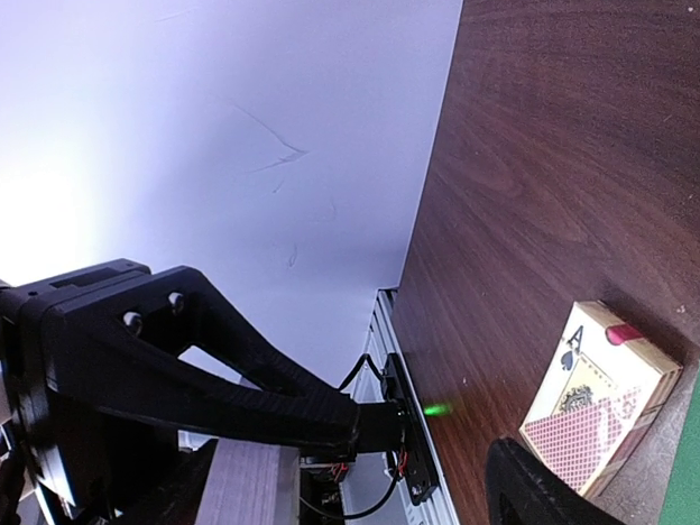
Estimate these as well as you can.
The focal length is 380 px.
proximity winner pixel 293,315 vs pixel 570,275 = pixel 570,275
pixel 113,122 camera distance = 39.6cm
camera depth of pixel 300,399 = 9.2cm
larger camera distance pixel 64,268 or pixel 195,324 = pixel 64,268
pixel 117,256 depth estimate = 50.7cm
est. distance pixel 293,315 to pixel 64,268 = 40.2cm
